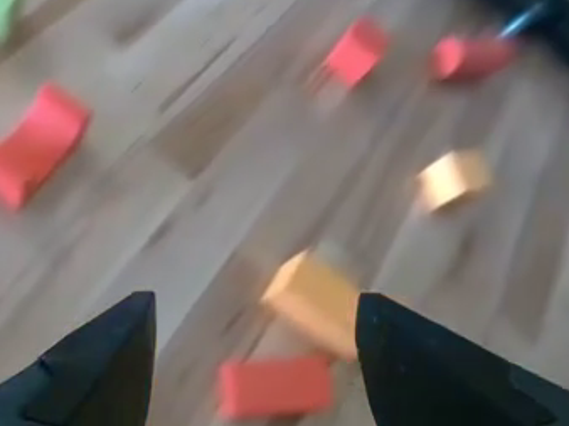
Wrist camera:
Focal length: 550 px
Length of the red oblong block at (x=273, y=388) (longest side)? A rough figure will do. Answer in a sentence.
Lengthwise, the red oblong block at (x=273, y=388) comes in at around 6 cm.

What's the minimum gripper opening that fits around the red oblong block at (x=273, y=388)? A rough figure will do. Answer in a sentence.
Edge to edge, the red oblong block at (x=273, y=388) spans 3 cm.

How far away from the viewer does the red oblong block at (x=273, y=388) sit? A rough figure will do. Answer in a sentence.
The range from the camera to the red oblong block at (x=273, y=388) is 30 cm.

